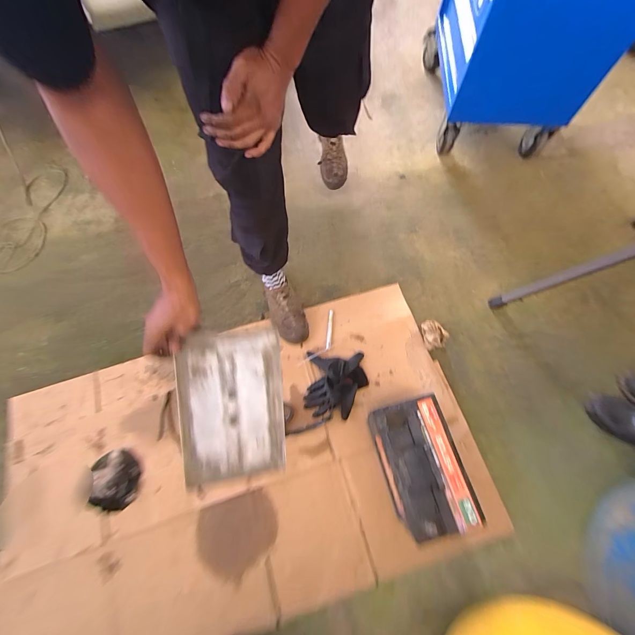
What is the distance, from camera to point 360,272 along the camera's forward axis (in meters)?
1.12

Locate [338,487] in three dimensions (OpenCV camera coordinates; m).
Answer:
(0.059, 0.481, 0.846)

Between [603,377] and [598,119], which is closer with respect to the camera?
[603,377]

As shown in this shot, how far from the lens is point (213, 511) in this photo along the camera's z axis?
32.78 inches

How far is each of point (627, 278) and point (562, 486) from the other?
0.80 meters

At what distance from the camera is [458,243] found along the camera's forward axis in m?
1.15

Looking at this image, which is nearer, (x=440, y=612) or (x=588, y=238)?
(x=440, y=612)

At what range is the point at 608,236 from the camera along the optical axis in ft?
3.79

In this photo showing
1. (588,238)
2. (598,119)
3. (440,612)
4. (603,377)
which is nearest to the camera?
(440,612)

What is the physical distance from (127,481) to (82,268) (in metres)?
0.80

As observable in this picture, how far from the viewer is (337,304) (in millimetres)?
1063

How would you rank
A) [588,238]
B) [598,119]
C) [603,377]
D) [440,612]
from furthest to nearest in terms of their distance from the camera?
[598,119] > [588,238] > [603,377] > [440,612]

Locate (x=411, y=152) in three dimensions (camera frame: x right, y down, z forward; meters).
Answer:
(0.422, -0.744, 1.346)

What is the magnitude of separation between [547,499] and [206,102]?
3.974 ft

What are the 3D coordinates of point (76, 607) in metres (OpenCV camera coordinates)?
(-0.597, 0.720, 0.741)

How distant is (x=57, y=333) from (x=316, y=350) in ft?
2.94

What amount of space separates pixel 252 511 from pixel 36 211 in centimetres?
148.8

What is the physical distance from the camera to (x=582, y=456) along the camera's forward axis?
2.832 ft

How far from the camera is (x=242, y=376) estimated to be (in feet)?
1.88

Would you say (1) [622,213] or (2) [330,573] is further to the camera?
(1) [622,213]

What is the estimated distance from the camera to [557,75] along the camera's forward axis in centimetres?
89.6

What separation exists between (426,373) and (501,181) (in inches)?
38.02

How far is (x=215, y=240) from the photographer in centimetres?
120.5
